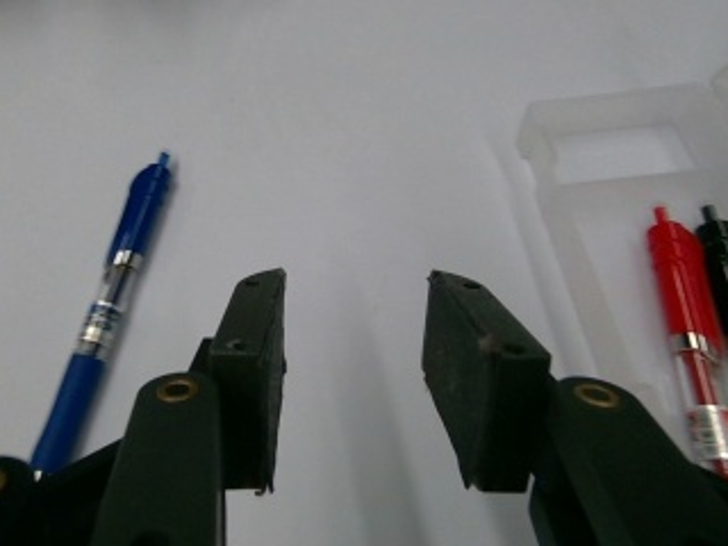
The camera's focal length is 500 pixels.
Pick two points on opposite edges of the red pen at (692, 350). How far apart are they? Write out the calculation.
Physical span ≈ 1.4 cm
Opposite edges: (676, 354), (720, 344)
Apparent span = √((720 − 676)² + (354 − 344)²) = 45 px
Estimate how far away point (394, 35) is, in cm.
25.3
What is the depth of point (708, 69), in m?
0.226
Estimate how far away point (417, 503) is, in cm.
15.1
